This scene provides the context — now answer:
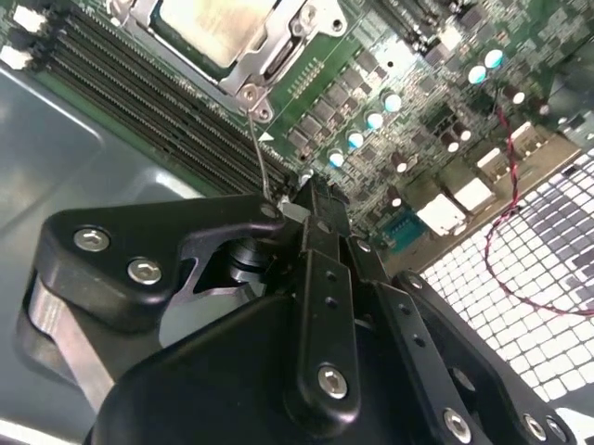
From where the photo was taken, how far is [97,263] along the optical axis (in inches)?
2.60

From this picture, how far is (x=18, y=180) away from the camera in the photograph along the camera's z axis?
201 mm

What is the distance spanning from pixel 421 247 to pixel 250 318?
16.0 cm

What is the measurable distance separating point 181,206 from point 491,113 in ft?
0.564

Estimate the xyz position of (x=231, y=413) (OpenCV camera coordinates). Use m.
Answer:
(-0.010, 0.030, 0.057)

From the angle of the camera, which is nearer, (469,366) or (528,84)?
(469,366)

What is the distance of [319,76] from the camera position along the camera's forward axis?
0.184 meters

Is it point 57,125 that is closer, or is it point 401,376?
point 401,376

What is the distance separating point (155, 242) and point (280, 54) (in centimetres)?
13.0

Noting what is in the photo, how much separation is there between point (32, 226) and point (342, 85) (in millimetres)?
198

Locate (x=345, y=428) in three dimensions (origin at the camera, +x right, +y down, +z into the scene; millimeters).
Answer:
(8, 34, 61)

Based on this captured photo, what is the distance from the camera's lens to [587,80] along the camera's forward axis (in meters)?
0.168

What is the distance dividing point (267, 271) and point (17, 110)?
0.166 meters

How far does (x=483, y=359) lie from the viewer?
3.61 inches

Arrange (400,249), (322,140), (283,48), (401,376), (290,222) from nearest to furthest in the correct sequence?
(401,376) < (290,222) < (283,48) < (322,140) < (400,249)

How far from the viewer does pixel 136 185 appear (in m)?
0.197

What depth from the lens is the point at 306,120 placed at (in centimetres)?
19.0

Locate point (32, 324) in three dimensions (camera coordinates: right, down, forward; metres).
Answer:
(-0.054, 0.022, 0.075)

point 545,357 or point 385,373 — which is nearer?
point 385,373

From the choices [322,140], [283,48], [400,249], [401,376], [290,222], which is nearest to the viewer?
[401,376]

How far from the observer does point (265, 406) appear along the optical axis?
0.060m

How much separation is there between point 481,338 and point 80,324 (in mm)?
97

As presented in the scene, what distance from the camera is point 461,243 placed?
195 mm
